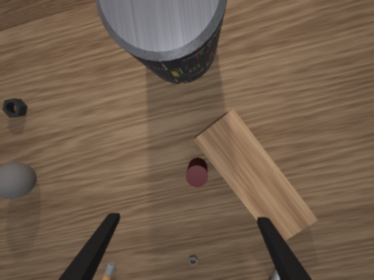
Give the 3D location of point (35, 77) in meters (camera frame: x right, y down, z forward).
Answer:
(-0.170, -0.070, 0.235)

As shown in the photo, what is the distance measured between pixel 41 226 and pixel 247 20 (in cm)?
33.5

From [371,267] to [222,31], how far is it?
30.7cm

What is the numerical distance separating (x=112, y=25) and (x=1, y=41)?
20.7cm

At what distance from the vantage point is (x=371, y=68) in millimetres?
208

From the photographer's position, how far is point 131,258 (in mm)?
257

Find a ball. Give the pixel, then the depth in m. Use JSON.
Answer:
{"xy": [16, 180], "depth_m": 0.218}

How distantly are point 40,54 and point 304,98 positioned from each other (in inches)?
11.31

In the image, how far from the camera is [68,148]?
0.799ft

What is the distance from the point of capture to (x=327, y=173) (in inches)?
8.87

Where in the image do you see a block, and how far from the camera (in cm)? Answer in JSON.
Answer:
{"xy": [253, 174], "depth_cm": 20.6}

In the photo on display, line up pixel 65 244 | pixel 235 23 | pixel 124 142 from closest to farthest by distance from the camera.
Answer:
pixel 235 23 < pixel 124 142 < pixel 65 244

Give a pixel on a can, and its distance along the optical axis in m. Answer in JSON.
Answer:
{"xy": [166, 33], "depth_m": 0.113}

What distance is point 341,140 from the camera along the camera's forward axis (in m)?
0.219

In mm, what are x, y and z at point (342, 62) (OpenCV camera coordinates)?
(155, -77, 209)

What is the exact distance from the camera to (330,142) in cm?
22.1

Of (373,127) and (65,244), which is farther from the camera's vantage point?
(65,244)

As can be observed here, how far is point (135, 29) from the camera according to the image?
11.4 centimetres

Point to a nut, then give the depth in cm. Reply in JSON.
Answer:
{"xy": [193, 257], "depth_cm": 24.5}

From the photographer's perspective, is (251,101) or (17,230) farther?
(17,230)

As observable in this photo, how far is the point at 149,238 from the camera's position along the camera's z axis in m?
0.251

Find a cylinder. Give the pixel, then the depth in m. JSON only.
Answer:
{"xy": [197, 172], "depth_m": 0.200}
